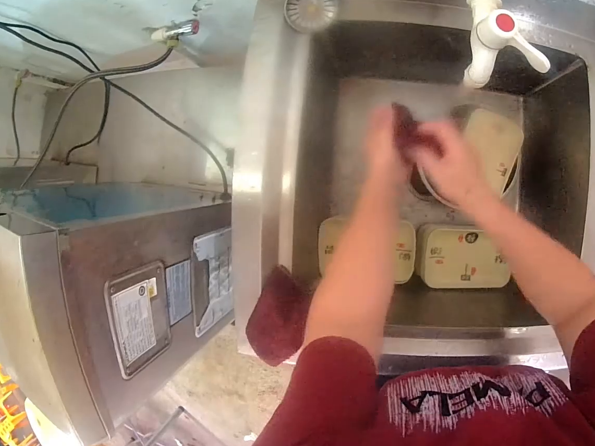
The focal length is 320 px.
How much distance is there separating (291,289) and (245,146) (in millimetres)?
215

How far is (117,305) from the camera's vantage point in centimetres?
32.0

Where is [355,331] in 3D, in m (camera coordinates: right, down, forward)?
(0.063, 0.125, 0.350)

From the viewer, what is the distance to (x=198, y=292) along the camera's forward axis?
0.50 m

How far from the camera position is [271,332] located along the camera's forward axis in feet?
1.50

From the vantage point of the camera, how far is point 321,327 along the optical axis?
0.35 metres

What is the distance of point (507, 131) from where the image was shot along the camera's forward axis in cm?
51.3

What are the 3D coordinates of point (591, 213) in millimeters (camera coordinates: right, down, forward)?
(436, -8, 329)

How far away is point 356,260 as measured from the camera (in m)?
0.37

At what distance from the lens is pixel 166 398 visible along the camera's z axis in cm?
152.2

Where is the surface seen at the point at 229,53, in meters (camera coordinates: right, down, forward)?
(-0.197, -0.430, 0.739)

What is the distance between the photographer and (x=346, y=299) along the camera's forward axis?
35.2 cm

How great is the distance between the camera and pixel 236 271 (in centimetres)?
47.3
